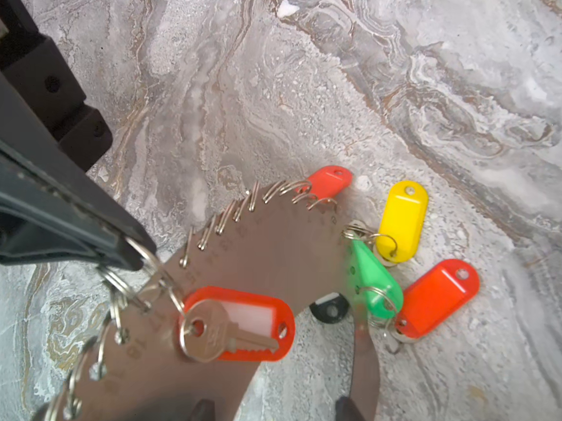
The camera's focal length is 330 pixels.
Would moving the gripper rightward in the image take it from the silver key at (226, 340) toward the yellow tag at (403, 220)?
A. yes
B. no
A
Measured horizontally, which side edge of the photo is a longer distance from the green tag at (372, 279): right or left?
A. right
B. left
B
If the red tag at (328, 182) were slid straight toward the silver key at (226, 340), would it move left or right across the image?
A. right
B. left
B
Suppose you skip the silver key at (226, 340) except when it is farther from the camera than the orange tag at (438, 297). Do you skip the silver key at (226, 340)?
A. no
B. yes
B
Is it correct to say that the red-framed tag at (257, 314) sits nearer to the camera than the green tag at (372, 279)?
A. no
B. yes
B
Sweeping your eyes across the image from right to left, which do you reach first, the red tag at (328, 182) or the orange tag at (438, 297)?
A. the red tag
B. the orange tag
B
